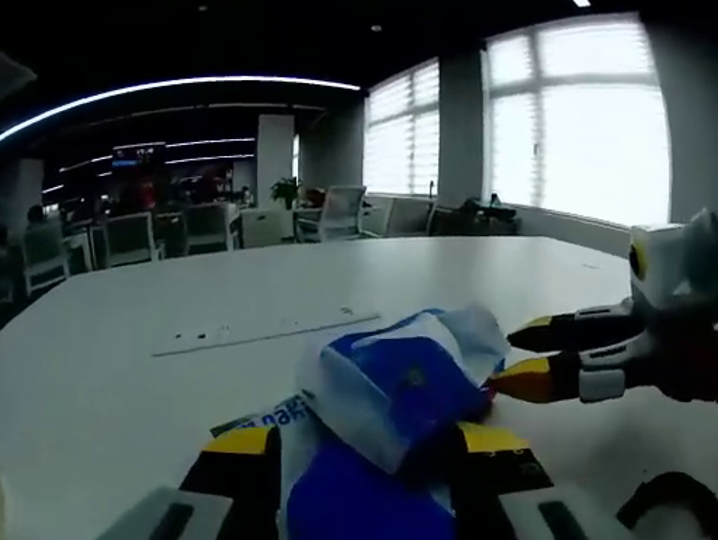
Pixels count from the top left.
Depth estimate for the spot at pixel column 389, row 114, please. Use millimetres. 3642 mm
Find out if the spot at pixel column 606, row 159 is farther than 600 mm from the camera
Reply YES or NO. YES
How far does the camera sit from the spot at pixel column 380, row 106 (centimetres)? 381.2 cm
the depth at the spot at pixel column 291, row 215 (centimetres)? 279.2 cm
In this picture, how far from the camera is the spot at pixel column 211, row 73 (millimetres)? 2822 mm
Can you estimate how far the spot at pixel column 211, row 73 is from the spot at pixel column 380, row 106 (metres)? 2.385 m
